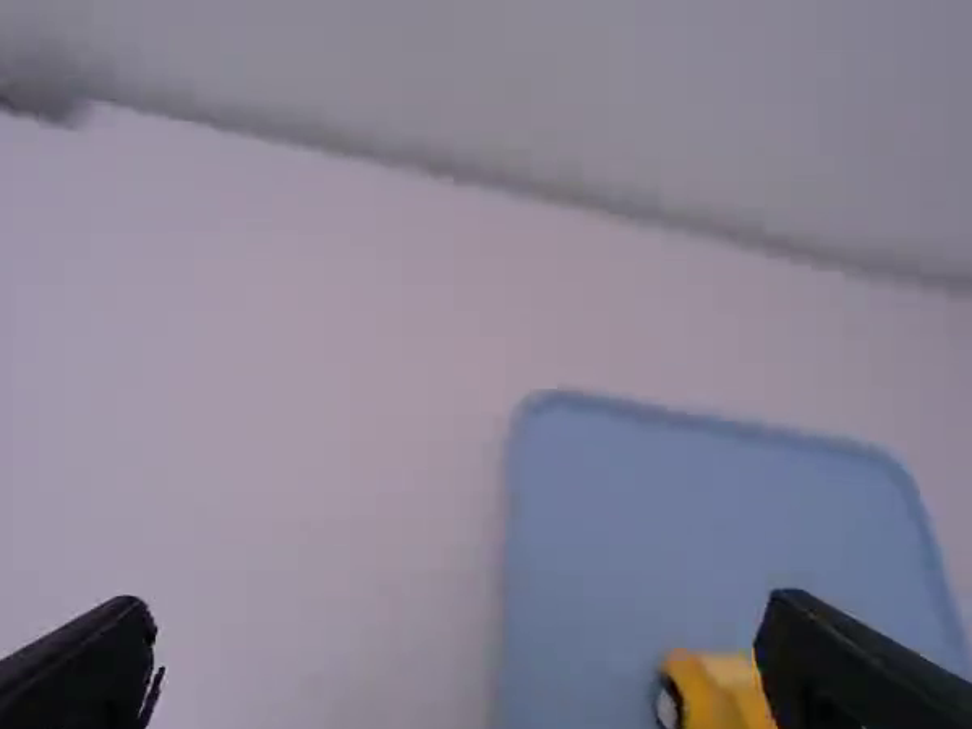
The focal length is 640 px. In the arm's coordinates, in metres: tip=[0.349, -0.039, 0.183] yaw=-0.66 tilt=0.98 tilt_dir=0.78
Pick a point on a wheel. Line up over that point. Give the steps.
Wheel: at (669, 707)
Going straight down, the gripper lands at: (368, 711)
Error right in the image ≈ 0.139 m
Error up in the image ≈ 0.002 m
Image right, in the arm's axes = (cos(yaw), sin(yaw)) = (cos(-0.66), sin(-0.66)) = (0.790, -0.613)
Image up, in the arm's axes = (-sin(yaw), cos(yaw)) = (0.613, 0.790)
Move = error right × image right + error up × image up = 0.139 × (0.790, -0.613) + 0.002 × (0.613, 0.790) = (0.111, -0.084) m
Target = tip + move = (0.349, -0.039) + (0.111, -0.084) = (0.460, -0.123) m
Distance to move = √(0.111² + (-0.084)²) = 0.139 m
Lined up to begin with (within 0.02 m)? 0.139 ≥ 0.02, so no
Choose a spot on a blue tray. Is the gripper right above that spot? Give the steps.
Blue tray: at (632, 537)
Going straight down, the gripper lands at: (368, 711)
Error right in the image ≈ 0.139 m
Error up in the image ≈ 0.088 m
Image right, in the arm's axes = (cos(yaw), sin(yaw)) = (cos(-0.66), sin(-0.66)) = (0.790, -0.613)
Image up, in the arm's axes = (-sin(yaw), cos(yaw)) = (0.613, 0.790)
Move = error right × image right + error up × image up = 0.139 × (0.790, -0.613) + 0.088 × (0.613, 0.790) = (0.164, -0.016) m
Target = tip + move = (0.349, -0.039) + (0.164, -0.016) = (0.513, -0.055) m
Distance to move = √(0.164² + (-0.016)²) = 0.165 m
Lined up (within 0.02 m)? 0.165 ≥ 0.02, so no
